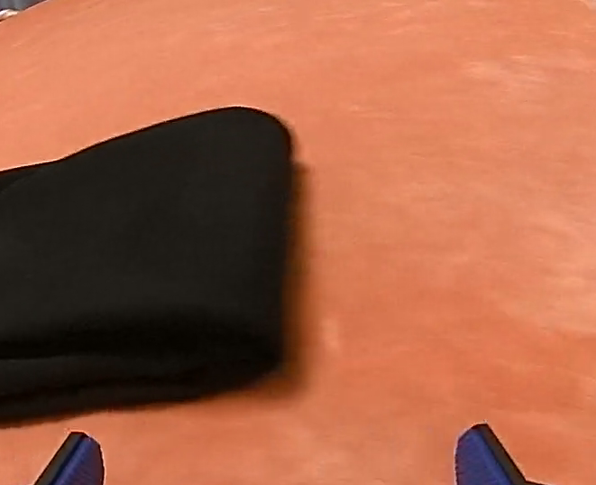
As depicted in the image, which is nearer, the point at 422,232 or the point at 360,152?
the point at 422,232

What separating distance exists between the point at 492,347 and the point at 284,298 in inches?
3.40

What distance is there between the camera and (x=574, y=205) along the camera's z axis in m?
0.241

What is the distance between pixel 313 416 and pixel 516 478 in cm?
10.7

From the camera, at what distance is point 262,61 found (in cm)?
47.6

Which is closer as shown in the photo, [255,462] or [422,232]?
[255,462]

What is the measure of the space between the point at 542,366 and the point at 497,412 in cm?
2.6

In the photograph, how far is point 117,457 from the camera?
0.192 metres

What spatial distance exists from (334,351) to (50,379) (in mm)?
121

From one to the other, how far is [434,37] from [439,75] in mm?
80

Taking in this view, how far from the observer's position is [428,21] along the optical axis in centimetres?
47.4

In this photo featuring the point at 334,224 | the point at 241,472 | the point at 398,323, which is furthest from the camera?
the point at 334,224

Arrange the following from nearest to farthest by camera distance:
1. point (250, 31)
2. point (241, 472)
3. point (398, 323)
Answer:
1. point (241, 472)
2. point (398, 323)
3. point (250, 31)

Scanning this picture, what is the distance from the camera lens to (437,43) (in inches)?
16.73

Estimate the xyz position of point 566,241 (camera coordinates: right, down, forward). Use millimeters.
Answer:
(118, -2, 224)

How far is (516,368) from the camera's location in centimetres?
18.3

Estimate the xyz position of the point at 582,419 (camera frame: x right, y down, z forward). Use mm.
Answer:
(95, 56, 159)

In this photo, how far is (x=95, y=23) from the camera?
2.863ft

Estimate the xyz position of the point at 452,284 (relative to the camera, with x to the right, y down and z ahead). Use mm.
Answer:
(63, 16, 222)

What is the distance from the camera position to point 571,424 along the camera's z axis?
0.160 metres

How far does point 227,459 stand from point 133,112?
0.352m

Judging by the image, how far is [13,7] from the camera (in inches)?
76.18
